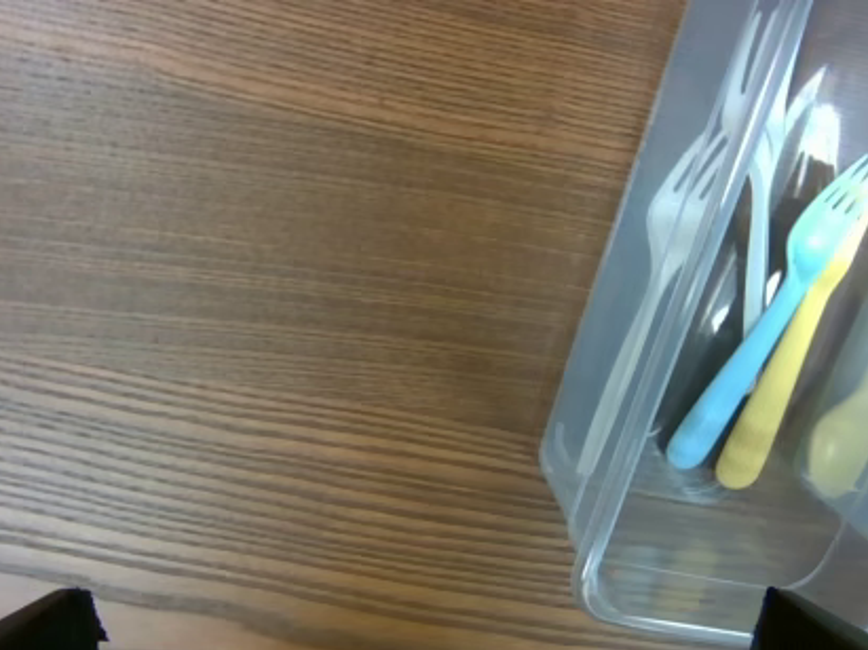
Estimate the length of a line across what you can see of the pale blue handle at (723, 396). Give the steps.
Real size ≈ 10.5 cm
Edge pixels: (676, 464), (803, 283)
Size in pixels = √((803 - 676)² + (464 - 283)²) = 221 px
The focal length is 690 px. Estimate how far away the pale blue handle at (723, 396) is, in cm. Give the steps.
Distance = focal length · real size / size in pixels = 690 · 10.5 / 221 = 32.8 cm
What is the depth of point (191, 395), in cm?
30.9
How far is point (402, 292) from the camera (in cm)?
30.4
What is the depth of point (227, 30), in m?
0.265
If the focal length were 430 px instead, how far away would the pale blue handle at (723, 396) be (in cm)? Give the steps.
Distance = focal length · real size / size in pixels = 430 · 10.5 / 221 = 20.4 cm
